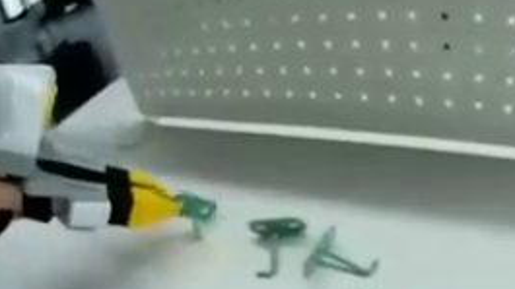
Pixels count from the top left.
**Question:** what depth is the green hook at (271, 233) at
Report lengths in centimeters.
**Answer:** roughly 31.8 cm

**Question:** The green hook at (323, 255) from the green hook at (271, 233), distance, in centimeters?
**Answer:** roughly 5.1 cm

